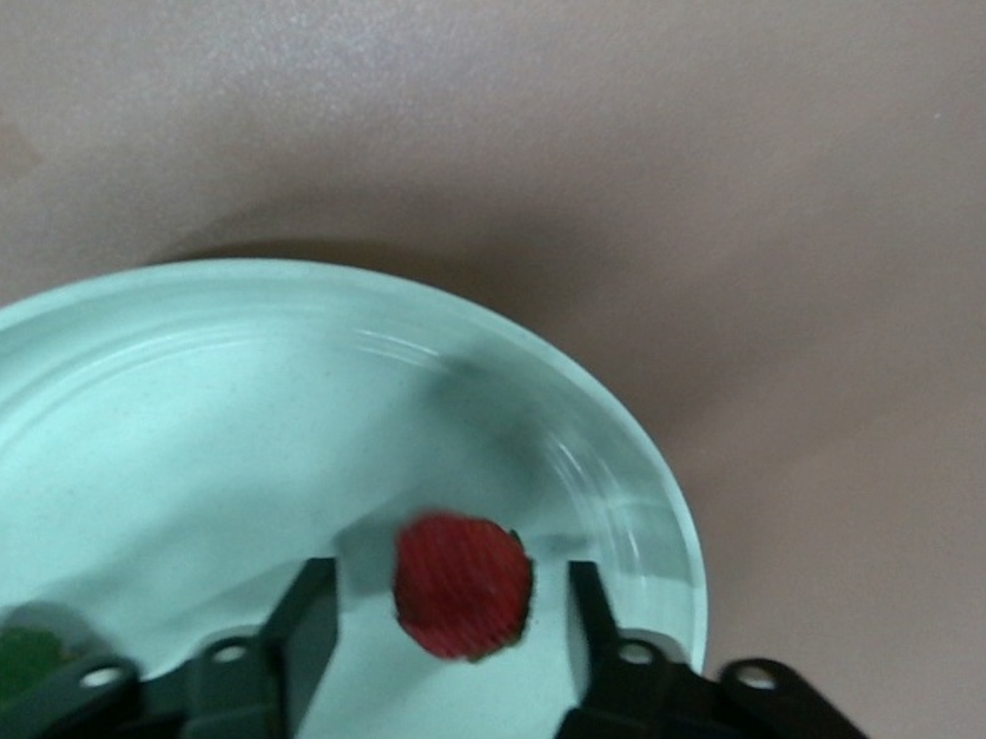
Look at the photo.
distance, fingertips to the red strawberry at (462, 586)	3 centimetres
